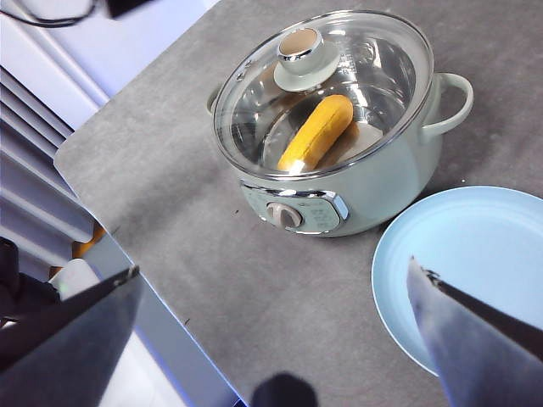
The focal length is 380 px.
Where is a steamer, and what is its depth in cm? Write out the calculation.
Pixel: (399, 181)
Edges: (250, 205), (425, 36)
Size in the image = √((425 − 250)² + (205 − 36)²) = 243 px
True size ≈ 24.6 cm
Distance from the camera = focal length × true size / size in the image = 380 × 24.6 / 243 = 38.5 cm
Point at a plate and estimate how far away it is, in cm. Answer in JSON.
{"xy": [475, 264], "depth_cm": 38.2}
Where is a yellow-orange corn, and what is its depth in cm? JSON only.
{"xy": [316, 132], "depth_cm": 44.1}
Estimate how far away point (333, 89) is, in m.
0.50
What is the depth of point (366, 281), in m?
0.42
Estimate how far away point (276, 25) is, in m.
0.75
